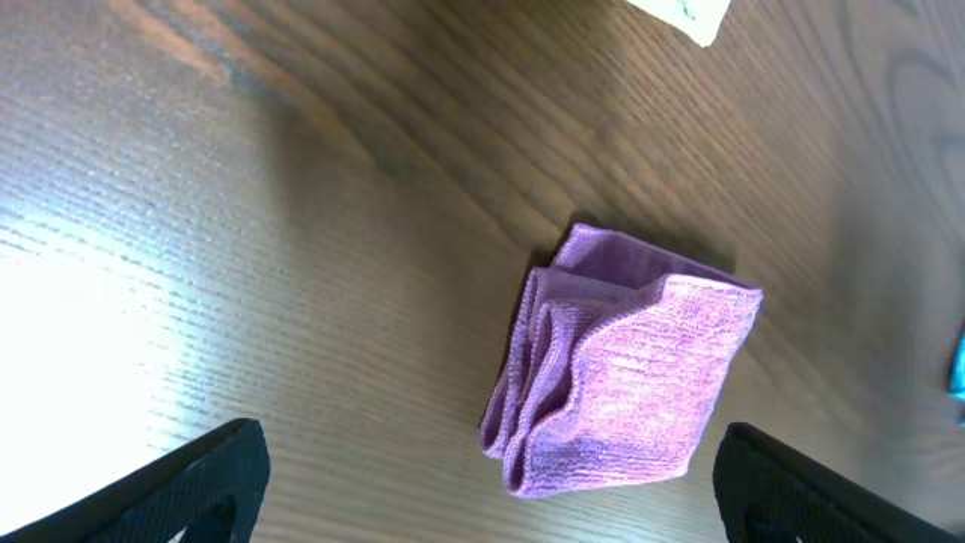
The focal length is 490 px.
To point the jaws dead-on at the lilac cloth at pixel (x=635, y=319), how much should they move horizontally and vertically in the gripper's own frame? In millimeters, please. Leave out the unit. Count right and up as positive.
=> [69, -46]
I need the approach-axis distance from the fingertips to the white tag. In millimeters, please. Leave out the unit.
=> 193
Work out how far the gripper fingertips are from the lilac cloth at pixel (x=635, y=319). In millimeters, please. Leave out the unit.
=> 148
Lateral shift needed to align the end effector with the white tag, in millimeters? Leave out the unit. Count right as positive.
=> 103
